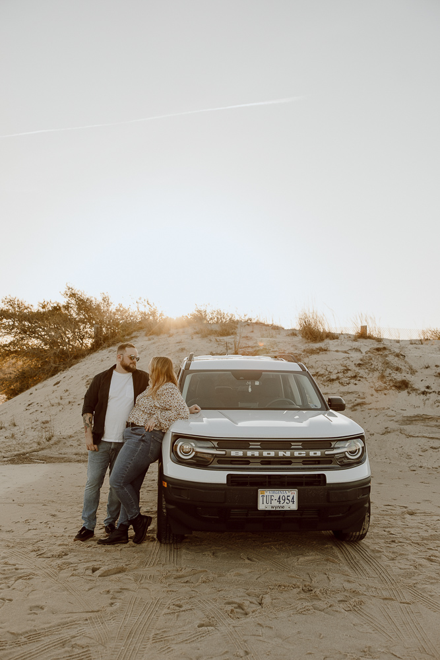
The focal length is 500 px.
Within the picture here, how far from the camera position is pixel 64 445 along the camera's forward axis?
42.4 ft

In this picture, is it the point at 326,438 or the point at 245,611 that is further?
the point at 326,438

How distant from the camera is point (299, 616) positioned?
3.46 m

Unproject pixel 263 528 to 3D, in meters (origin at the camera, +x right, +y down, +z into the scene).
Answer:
(0.38, 1.71, 4.28)

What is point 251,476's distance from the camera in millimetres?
4270

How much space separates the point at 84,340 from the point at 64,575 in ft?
62.4

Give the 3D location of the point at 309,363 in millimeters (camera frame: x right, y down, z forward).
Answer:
(2877, 1068, 15922)

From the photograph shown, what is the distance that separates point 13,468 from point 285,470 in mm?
7323

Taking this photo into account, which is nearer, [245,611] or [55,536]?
[245,611]

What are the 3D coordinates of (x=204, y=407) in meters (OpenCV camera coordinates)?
(-0.18, 0.87, 5.57)

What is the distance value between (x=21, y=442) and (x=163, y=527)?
1038 centimetres

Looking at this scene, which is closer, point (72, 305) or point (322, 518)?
point (322, 518)

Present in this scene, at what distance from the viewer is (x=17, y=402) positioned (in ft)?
62.4

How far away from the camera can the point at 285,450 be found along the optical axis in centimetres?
438

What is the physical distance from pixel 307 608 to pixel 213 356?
387 centimetres

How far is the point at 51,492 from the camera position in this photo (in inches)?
292

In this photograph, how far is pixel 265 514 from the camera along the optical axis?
4.23 m

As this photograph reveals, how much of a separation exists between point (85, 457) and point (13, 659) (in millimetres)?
8716

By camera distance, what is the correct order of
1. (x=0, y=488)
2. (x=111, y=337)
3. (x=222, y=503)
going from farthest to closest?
(x=111, y=337), (x=0, y=488), (x=222, y=503)

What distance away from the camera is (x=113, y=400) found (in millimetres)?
5082

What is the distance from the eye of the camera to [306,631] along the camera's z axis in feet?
10.7

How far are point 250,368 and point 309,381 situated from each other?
76cm

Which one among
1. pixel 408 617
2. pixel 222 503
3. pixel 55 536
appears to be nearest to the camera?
pixel 408 617
